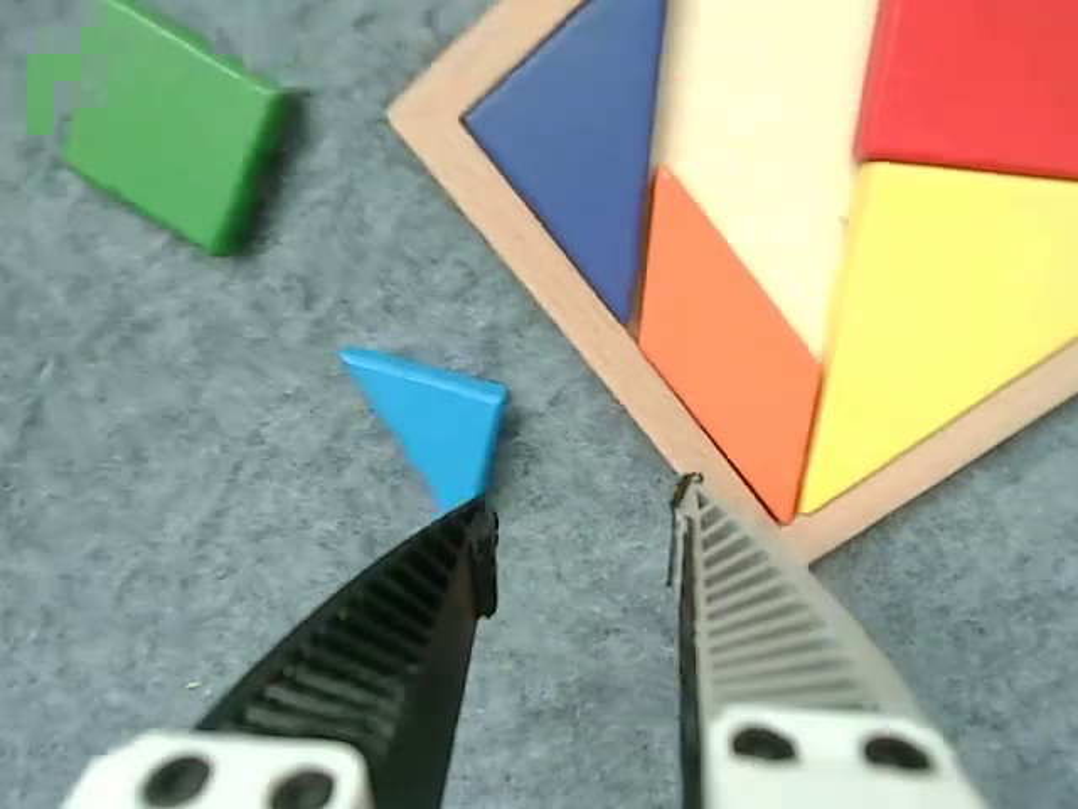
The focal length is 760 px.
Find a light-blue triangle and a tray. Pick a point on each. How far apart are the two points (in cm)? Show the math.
Light-blue triangle: pixel (435, 423), depth ≈ 15.8 cm
Tray: pixel (497, 203), depth ≈ 14.4 cm
Offset across the image ≈ 4.4 cm
Depth offset = 15.8 − 14.4 = 1.4 cm
Total distance = √(offset across the image² + depth offset²) = √(4.4² + 1.4²) = 4.6 cm
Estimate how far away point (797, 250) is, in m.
0.149
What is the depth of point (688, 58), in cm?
14.0
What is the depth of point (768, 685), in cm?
8.2
